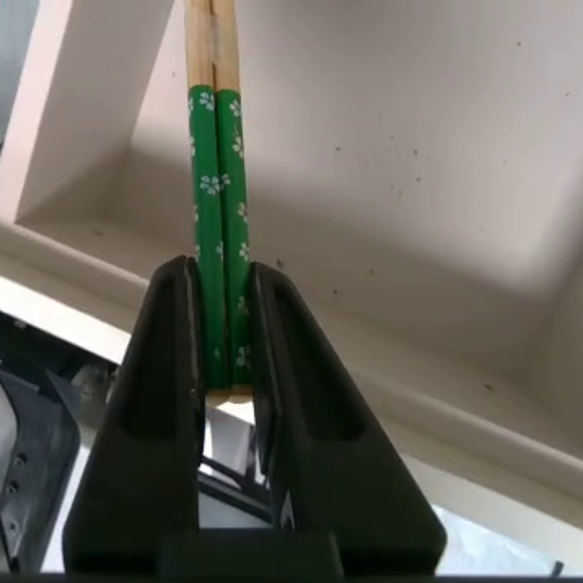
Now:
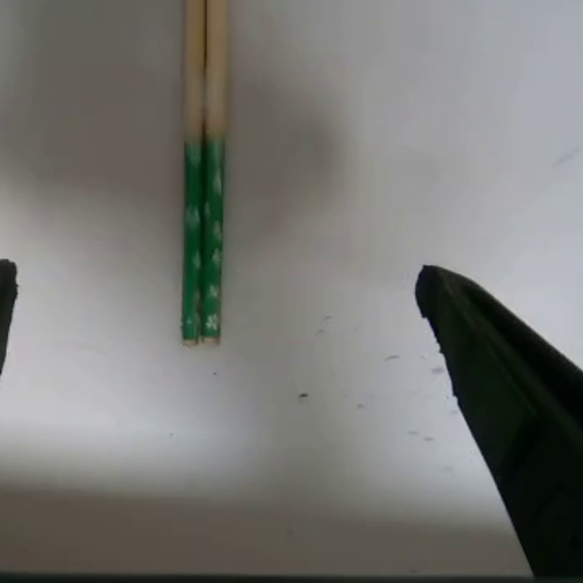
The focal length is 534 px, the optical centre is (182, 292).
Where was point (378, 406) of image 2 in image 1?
[375, 167]
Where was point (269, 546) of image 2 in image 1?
[293, 237]
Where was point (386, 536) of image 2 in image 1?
[359, 248]
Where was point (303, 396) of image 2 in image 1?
[336, 151]
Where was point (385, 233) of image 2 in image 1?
[406, 69]
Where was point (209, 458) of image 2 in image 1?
[276, 174]
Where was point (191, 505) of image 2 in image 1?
[258, 200]
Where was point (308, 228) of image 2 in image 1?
[365, 57]
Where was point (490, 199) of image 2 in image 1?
[470, 62]
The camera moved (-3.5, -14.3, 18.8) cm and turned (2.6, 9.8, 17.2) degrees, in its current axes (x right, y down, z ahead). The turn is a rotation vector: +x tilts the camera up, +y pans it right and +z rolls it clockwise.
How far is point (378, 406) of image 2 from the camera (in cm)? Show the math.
Same point in image 1: (375, 167)
Lens distortion: small
Without the rotation = (375, 167) rotated by (-2.6, -9.8, -17.2) degrees = (238, 161)
Shift in y = 161 − 406 = -245 px
Pixels from centre = 161 − 292 = -131 px
Depth = (focal length × move down − pixels from centre × move ahead) ÷ shift = (534 × (-14.3) − (-131) × 18.8) ÷ (-245) = (-7636.2 − (-2462.8)) ÷ (-245) = -5173.4 ÷ (-245) = 21.1 cm
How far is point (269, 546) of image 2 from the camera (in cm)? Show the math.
Same point in image 1: (293, 237)
Lens distortion: small
Without the rotation = (293, 237) rotated by (-2.6, -9.8, -17.2) degrees = (184, 246)
Shift in y = 246 − 546 = -300 px
Pixels from centre = 246 − 292 = -46 px
Depth = (focal length × move down − pixels from centre × move ahead) ÷ shift = (534 × (-14.3) − (-46) × 18.8) ÷ (-300) = (-7636.2 − (-864.8)) ÷ (-300) = -6771.4 ÷ (-300) = 22.6 cm
